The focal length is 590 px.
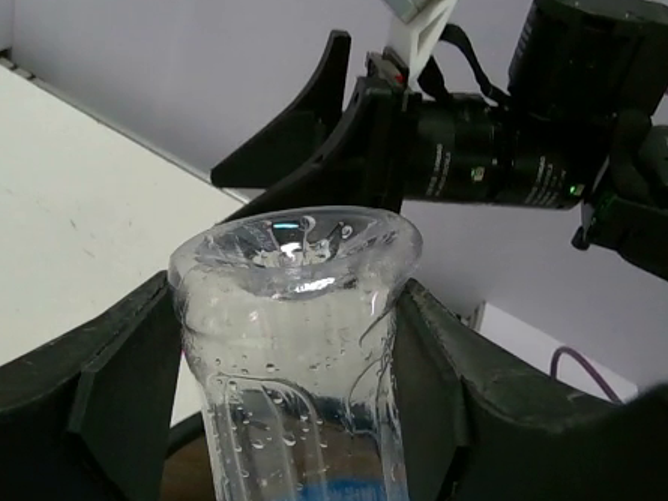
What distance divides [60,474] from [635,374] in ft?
2.71

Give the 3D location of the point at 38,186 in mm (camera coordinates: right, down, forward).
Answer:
(-331, -71, 641)

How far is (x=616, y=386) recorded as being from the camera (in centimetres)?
77.2

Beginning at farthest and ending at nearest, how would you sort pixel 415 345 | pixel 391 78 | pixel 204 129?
pixel 204 129 > pixel 391 78 > pixel 415 345

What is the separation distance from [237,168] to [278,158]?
0.087 ft

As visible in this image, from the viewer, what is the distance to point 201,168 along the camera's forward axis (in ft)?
2.67

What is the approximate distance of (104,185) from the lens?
2.232 ft

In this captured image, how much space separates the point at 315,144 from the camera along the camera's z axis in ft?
1.20

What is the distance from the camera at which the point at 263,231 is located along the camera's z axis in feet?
0.56

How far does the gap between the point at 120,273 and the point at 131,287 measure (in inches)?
0.80

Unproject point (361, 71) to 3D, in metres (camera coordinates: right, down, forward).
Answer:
(0.030, -0.204, 0.661)

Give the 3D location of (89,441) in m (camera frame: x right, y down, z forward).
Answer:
(-0.036, 0.028, 0.085)

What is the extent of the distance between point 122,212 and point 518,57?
19.76 inches

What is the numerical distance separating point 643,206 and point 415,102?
124mm

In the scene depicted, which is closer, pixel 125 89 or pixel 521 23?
pixel 521 23

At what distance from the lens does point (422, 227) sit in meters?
0.75

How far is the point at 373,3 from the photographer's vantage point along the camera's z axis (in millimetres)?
617

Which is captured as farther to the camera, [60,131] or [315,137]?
[60,131]

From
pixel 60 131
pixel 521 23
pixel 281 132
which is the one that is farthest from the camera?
pixel 60 131

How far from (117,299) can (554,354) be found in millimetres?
535

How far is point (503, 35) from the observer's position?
0.59 metres

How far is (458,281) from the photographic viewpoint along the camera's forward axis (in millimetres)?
782

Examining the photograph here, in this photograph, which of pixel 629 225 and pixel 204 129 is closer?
pixel 629 225
